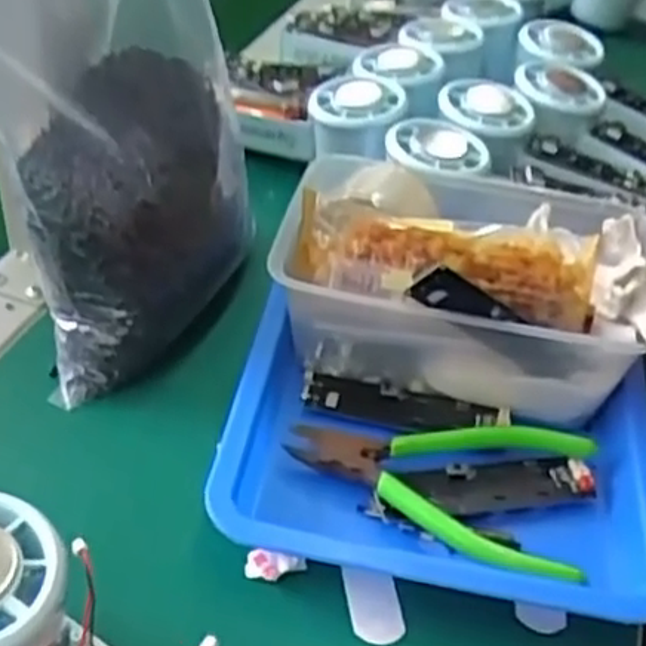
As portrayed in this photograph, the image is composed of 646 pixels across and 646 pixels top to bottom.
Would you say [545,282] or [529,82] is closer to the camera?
[545,282]

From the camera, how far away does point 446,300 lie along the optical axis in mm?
368

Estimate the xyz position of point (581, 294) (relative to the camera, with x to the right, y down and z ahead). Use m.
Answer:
(0.109, -0.012, 0.388)

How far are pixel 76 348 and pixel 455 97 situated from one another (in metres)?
0.27

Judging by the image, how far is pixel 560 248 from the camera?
0.38 metres

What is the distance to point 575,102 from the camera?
1.793ft

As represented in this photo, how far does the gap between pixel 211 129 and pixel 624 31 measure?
493mm

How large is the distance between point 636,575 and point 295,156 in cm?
32.1

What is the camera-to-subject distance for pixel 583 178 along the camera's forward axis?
515 millimetres

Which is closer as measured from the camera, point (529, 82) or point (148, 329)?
point (148, 329)

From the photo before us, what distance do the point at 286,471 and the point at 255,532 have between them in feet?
0.20

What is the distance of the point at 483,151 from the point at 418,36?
0.471 ft

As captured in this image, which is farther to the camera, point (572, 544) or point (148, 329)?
point (148, 329)

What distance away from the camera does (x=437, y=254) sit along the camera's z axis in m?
0.38

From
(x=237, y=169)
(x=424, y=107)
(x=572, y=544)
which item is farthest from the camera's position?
(x=424, y=107)

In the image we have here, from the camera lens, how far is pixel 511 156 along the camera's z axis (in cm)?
51.0

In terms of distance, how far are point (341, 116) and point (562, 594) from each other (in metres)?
0.28

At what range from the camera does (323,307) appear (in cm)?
38.5

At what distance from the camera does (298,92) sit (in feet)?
1.75

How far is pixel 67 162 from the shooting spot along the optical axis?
1.200ft

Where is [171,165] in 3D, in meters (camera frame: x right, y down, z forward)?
(-0.066, -0.068, 0.389)

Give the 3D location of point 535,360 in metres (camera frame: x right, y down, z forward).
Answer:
(0.090, 0.016, 0.390)

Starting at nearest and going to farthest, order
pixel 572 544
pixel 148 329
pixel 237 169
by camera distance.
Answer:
pixel 572 544, pixel 148 329, pixel 237 169
